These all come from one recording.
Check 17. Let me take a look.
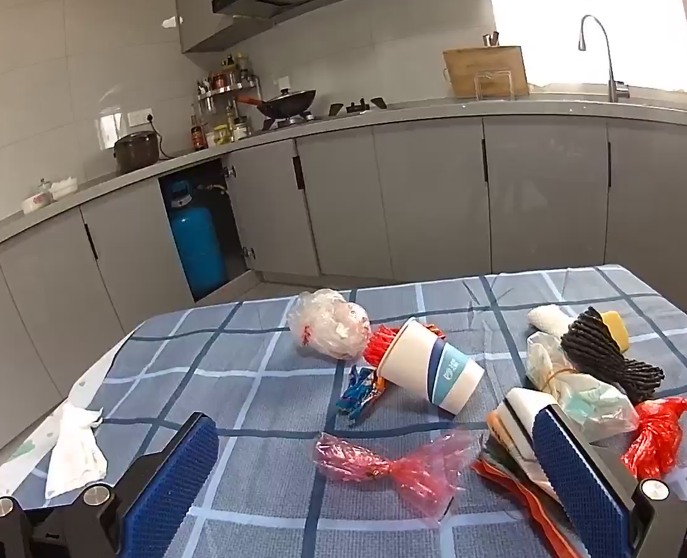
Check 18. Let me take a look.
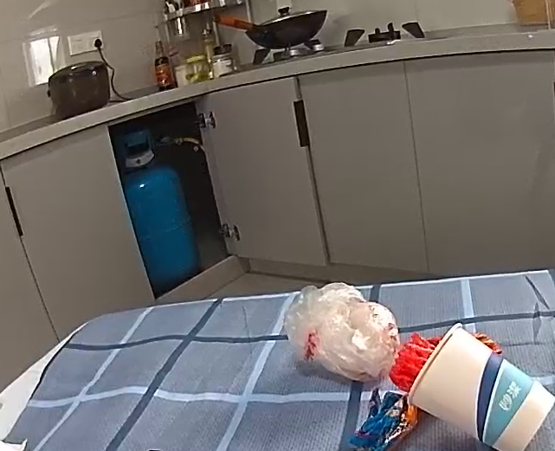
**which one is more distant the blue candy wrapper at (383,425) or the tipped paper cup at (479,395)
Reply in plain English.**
Checking the blue candy wrapper at (383,425) against the tipped paper cup at (479,395), the farther from the camera turns out to be the blue candy wrapper.

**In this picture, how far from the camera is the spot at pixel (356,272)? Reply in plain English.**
From the viewpoint of this photo, the spot at pixel (356,272) is 1814 mm away.

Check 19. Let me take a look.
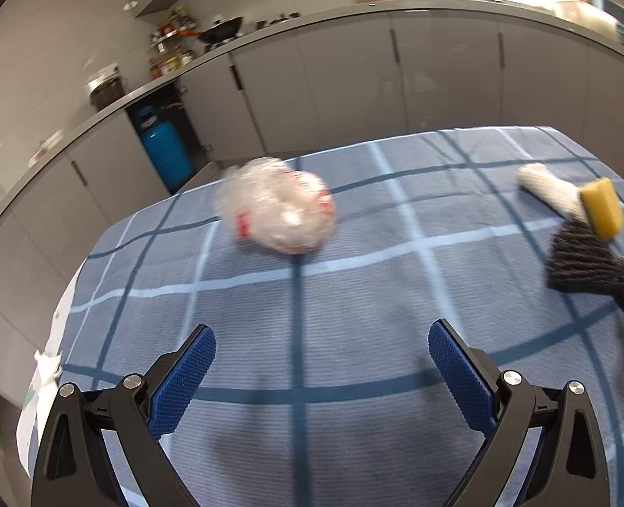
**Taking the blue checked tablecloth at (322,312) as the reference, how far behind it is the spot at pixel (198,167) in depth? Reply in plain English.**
Taking the blue checked tablecloth at (322,312) as the reference, the spot at pixel (198,167) is farther away by 1520 mm.

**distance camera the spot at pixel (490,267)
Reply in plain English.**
The depth at the spot at pixel (490,267) is 173 mm.

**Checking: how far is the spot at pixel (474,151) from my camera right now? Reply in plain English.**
The distance between the lens and the spot at pixel (474,151) is 280 mm.

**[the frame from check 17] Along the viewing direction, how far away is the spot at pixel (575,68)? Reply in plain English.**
From the lens, the spot at pixel (575,68) is about 1330 mm away.

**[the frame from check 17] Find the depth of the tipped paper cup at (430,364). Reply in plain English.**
By my estimate, the tipped paper cup at (430,364) is 339 mm from the camera.

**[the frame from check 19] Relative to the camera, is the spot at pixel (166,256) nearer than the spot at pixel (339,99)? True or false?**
true

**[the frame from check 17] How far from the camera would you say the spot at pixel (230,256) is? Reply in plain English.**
By my estimate, the spot at pixel (230,256) is 2151 mm from the camera.

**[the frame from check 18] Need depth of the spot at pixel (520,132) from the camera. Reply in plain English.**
The spot at pixel (520,132) lies at roughly 1274 mm from the camera.

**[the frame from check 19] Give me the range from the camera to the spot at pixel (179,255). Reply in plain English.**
The picture puts the spot at pixel (179,255) at a depth of 287 mm.

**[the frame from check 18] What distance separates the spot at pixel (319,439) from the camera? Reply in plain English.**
Measured from the camera, the spot at pixel (319,439) is 402 mm away.

